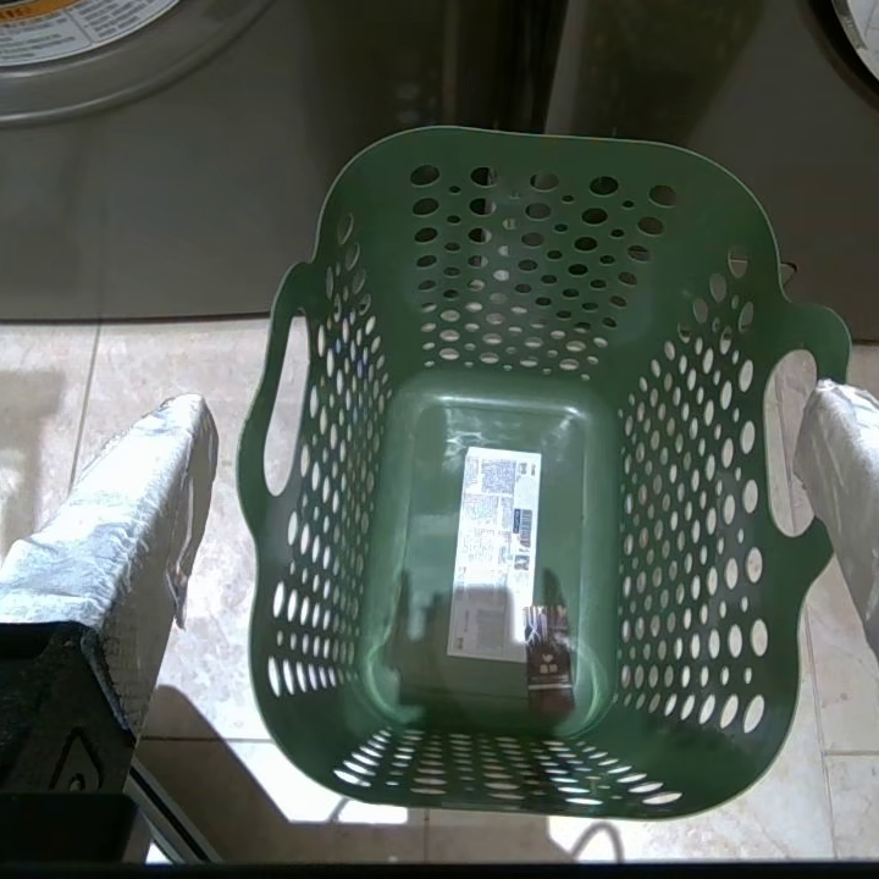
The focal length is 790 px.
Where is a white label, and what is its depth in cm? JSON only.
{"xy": [493, 551], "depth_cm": 72.1}
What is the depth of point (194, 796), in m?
0.646
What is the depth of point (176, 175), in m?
0.572
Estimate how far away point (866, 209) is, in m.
0.567
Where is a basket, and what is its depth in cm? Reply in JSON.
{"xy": [711, 368], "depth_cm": 53.1}
